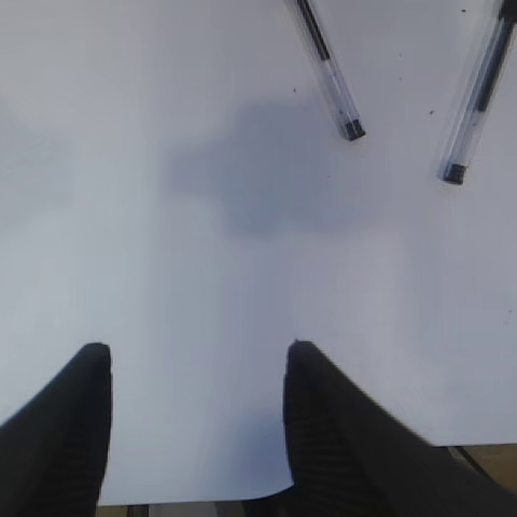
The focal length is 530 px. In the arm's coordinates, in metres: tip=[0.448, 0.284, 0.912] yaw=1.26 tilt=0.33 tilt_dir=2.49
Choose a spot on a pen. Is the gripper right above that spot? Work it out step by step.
Pen: pixel (463, 156)
Where the gripper would land: (163, 288)
Error right in the image ≈ 0.150 m
Error up in the image ≈ 0.066 m
Image right, in the arm's axes = (cos(yaw), sin(yaw)) = (cos(1.26), sin(1.26)) = (0.306, 0.952)
Image up, in the arm's axes = (-sin(yaw), cos(yaw)) = (-0.952, 0.306)
Move = error right × image right + error up × image up = 0.150 × (0.306, 0.952) + 0.066 × (-0.952, 0.306) = (-0.017, 0.163) m
Goal = tip + move = (0.448, 0.284) + (-0.017, 0.163) = (0.431, 0.447) m
Length of the move = √((-0.017)² + 0.163²) = 0.164 m
Lined up (within 0.02 m)? 0.164 ≥ 0.02, so no
